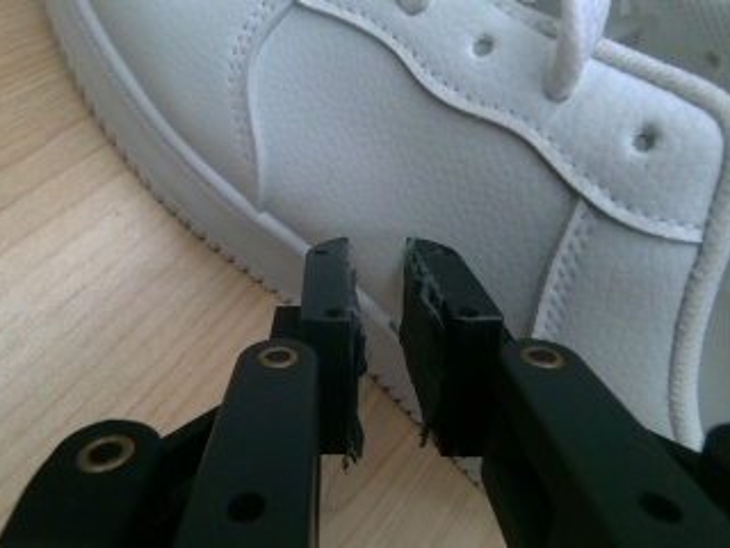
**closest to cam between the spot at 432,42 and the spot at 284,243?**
It's the spot at 432,42.

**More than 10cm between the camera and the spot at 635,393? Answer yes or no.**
No.

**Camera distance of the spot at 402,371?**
Maybe 12.6cm.

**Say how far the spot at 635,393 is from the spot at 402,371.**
The distance is about 5.3cm.

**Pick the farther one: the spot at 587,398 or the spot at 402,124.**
The spot at 402,124 is the farther one.

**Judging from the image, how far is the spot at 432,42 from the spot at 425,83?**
Approximately 0.7cm.

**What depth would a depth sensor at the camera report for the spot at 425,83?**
It's 8.2cm away.

